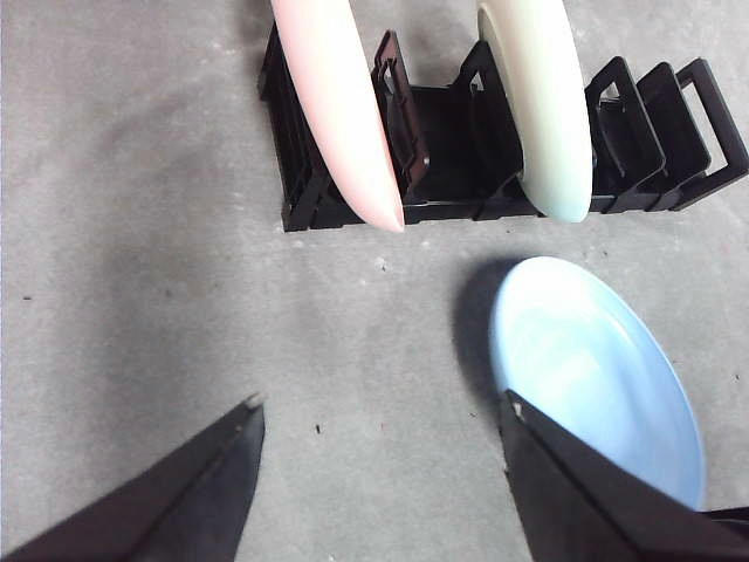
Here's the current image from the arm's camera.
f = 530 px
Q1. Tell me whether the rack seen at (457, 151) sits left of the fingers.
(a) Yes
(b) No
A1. (b)

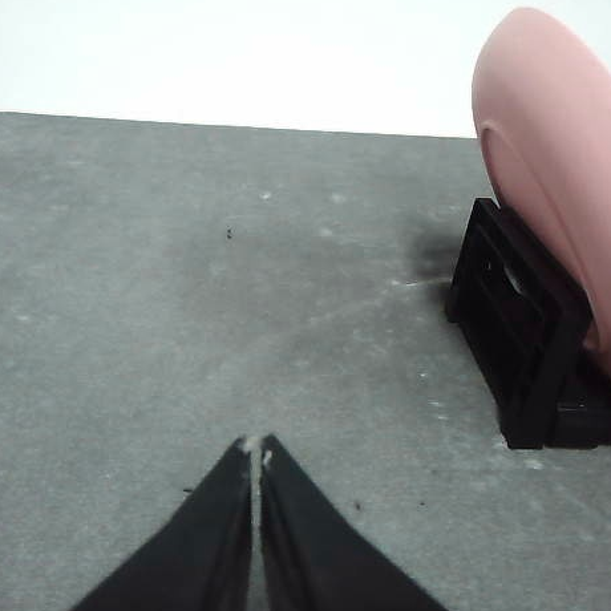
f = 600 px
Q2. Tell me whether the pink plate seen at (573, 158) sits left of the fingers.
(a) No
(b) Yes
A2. (a)

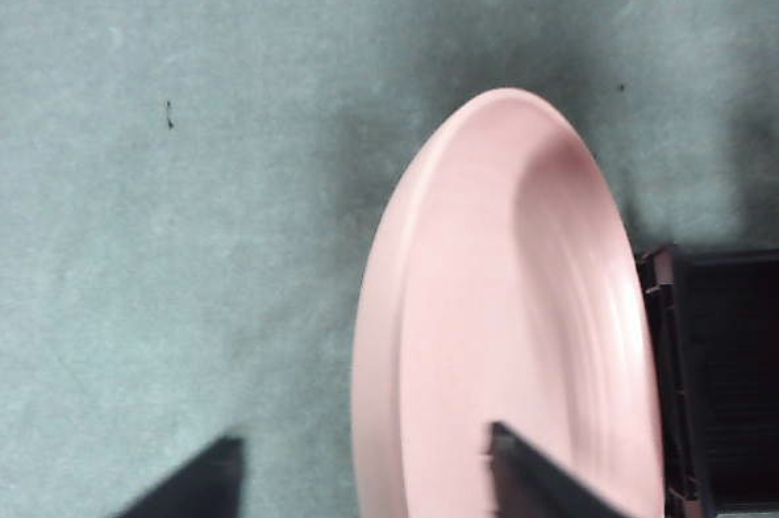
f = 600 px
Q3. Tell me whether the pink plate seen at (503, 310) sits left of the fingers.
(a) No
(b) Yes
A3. (a)

